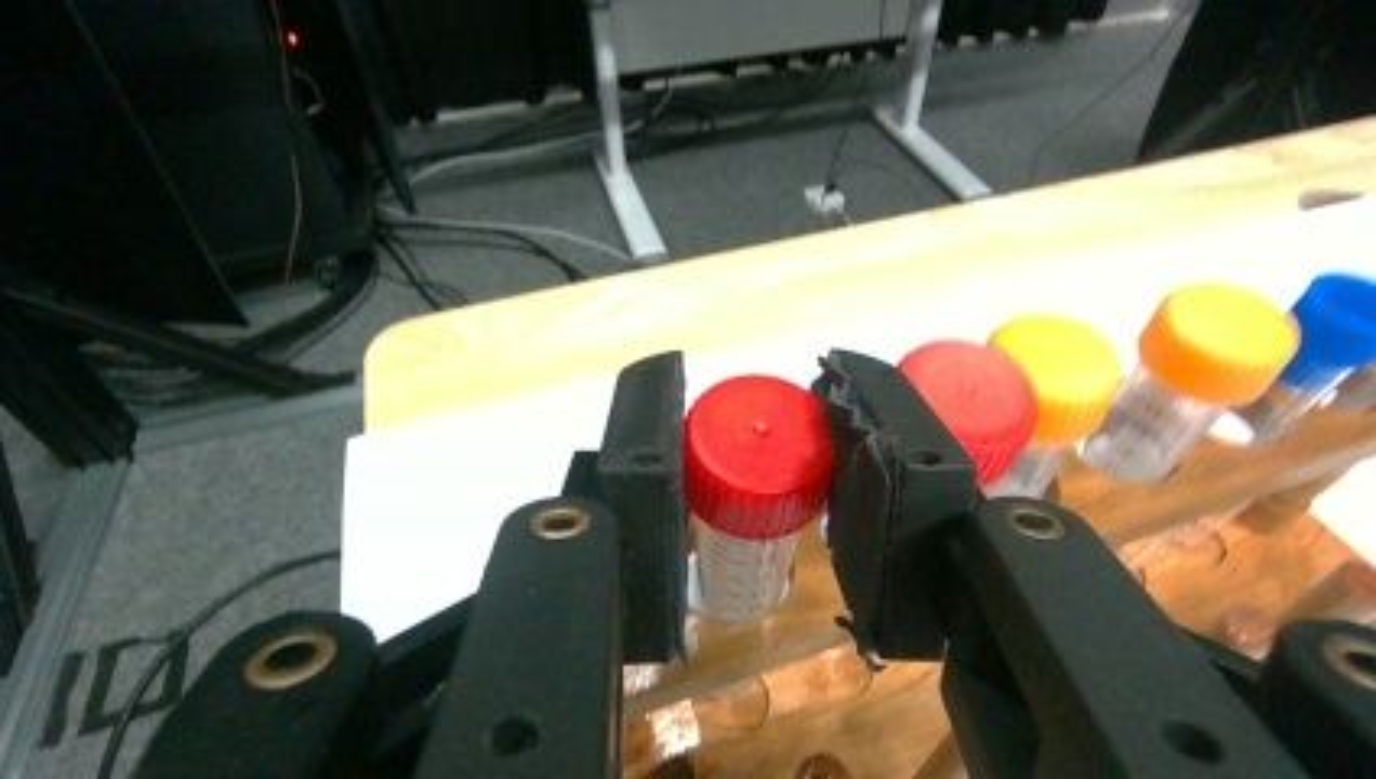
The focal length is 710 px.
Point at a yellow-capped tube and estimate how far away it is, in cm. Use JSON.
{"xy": [1069, 381], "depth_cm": 10.7}
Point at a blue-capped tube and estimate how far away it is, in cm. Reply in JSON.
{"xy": [1338, 326], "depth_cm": 12.6}
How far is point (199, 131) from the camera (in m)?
1.018
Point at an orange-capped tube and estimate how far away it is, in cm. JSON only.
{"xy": [1199, 368], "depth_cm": 11.6}
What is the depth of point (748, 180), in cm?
164.9
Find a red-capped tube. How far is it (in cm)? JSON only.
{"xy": [751, 501], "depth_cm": 8.7}
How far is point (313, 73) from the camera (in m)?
1.242
